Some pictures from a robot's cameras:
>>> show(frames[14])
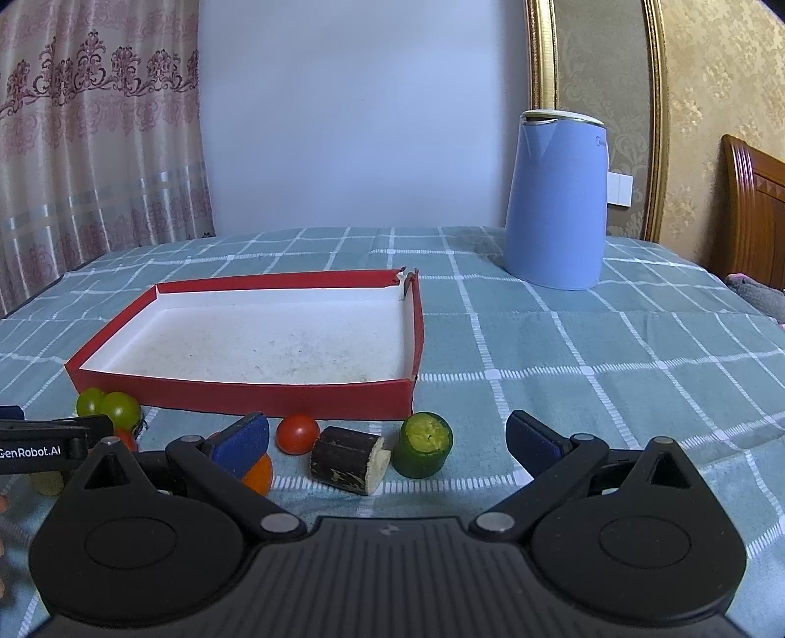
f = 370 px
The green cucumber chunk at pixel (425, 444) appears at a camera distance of 19.2 cm.
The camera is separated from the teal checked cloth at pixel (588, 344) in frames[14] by 31.7 cm.
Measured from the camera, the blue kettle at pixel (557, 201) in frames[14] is 39.6 cm away.
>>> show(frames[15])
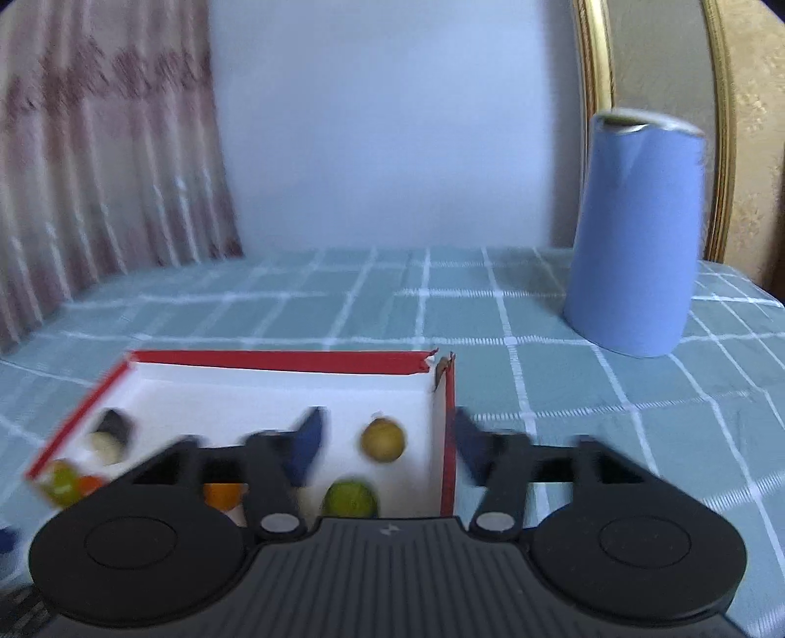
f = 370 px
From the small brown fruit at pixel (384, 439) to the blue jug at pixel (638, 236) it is 27.2 cm.
